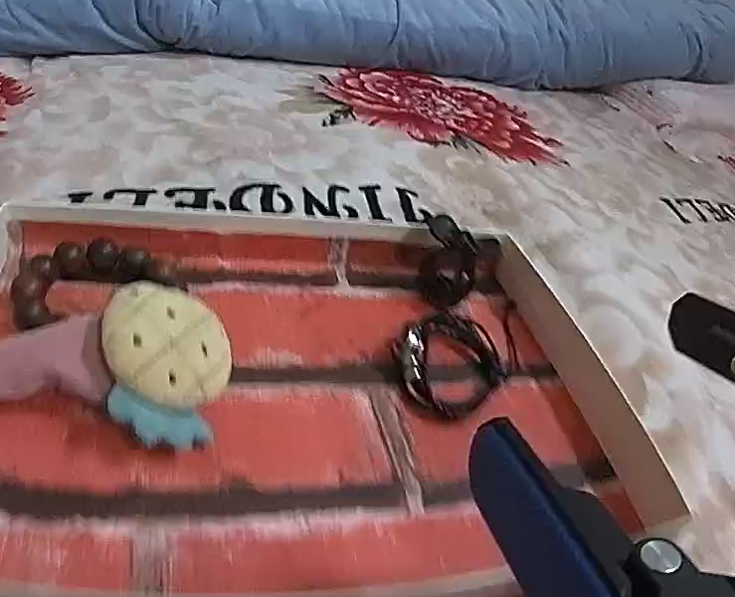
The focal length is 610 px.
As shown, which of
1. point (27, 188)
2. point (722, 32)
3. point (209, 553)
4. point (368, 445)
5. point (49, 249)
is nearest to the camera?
point (209, 553)

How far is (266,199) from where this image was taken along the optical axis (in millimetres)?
437

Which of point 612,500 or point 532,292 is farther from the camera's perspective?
point 532,292

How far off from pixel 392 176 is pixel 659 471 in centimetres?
33.0

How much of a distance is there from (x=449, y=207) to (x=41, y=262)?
318 mm

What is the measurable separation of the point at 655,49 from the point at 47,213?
0.920m

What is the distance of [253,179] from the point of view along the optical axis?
0.457 metres

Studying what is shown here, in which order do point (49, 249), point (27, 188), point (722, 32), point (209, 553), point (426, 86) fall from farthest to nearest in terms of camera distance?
point (722, 32) → point (426, 86) → point (27, 188) → point (49, 249) → point (209, 553)

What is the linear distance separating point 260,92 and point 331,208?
9.49 inches

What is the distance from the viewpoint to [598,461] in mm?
310

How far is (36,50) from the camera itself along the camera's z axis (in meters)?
0.597

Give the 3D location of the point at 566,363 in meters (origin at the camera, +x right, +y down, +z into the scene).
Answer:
(0.120, 0.039, 0.353)

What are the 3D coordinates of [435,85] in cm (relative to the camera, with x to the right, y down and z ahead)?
(9.7, -27.4, 77.1)

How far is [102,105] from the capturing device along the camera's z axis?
20.38 inches

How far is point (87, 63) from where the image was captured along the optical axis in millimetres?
616

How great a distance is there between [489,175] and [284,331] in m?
0.293

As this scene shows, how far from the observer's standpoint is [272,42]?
69.5cm

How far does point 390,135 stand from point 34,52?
426mm

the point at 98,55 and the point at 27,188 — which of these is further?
the point at 98,55

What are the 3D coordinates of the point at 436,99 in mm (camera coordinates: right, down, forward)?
(91, -240, 728)

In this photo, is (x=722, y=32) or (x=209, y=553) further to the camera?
(x=722, y=32)

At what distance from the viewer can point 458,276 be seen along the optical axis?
14.81 inches

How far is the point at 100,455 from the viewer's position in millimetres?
237
